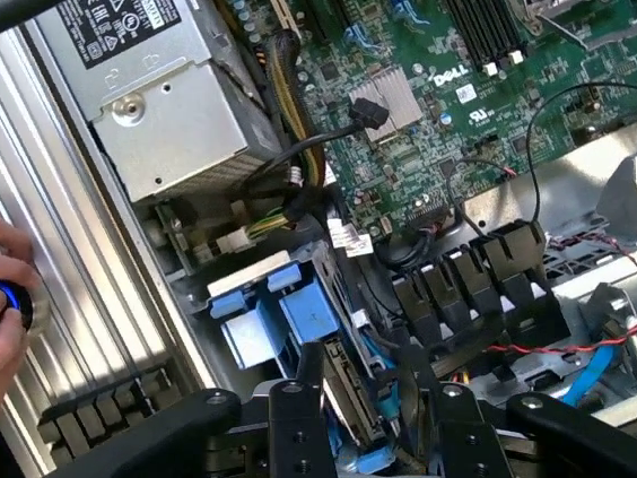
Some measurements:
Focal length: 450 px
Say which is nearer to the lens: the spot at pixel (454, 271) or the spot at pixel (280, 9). the spot at pixel (454, 271)
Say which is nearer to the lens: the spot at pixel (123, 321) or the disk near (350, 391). the disk near (350, 391)
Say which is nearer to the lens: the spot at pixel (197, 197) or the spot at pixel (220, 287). the spot at pixel (220, 287)
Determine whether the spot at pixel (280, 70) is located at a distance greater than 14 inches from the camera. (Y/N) N
